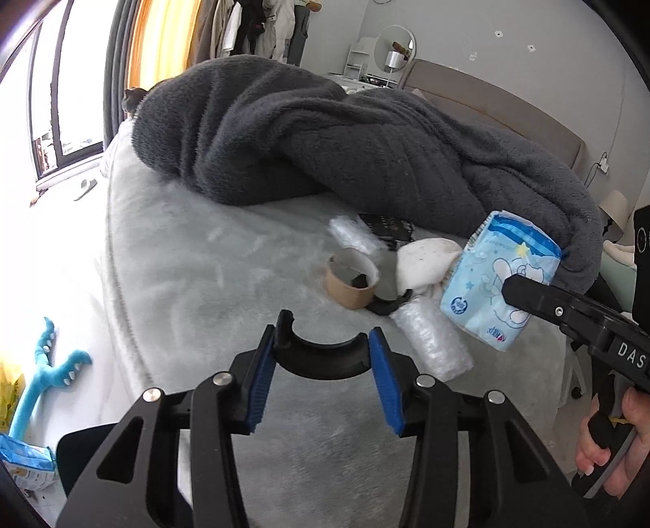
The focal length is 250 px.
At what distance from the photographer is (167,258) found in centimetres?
19.5

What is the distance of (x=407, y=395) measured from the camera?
2.85 inches

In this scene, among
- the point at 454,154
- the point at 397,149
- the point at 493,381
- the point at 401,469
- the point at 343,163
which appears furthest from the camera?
the point at 454,154

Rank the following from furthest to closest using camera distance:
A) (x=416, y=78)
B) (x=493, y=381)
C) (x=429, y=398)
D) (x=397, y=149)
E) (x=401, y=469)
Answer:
(x=416, y=78)
(x=397, y=149)
(x=493, y=381)
(x=401, y=469)
(x=429, y=398)

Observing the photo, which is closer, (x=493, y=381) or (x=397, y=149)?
(x=493, y=381)

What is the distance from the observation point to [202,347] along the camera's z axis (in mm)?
146

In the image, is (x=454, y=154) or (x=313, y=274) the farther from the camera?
(x=454, y=154)

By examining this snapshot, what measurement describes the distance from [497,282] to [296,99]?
0.252m

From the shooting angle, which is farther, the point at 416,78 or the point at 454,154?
the point at 416,78

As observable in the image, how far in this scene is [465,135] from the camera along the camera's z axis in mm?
386

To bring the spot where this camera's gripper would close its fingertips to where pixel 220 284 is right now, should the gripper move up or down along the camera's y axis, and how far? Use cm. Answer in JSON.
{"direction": "up", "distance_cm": 2.2}

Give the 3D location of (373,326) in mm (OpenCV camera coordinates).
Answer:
(39, 44, 185)

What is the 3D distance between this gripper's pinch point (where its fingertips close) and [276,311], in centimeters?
5.8

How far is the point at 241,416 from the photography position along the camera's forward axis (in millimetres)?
63

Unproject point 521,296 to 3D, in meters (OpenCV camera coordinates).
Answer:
(0.112, 0.015, 0.107)

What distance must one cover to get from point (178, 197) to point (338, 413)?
30.4 centimetres

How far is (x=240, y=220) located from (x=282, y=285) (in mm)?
109

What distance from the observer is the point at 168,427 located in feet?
0.186

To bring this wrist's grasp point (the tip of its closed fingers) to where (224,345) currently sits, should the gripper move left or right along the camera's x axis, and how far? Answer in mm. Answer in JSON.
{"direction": "left", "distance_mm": 64}

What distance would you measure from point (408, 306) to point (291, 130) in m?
0.207

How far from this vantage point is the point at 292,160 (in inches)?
10.59

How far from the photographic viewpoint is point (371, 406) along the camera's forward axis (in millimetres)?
134

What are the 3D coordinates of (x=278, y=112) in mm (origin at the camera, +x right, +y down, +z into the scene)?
(-46, -159, 215)

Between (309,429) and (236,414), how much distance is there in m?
0.074

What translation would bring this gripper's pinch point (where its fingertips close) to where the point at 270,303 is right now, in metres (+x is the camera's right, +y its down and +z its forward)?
(-0.038, -0.009, 0.050)

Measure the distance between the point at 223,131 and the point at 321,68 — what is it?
244.8 cm

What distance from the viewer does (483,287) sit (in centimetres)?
12.5
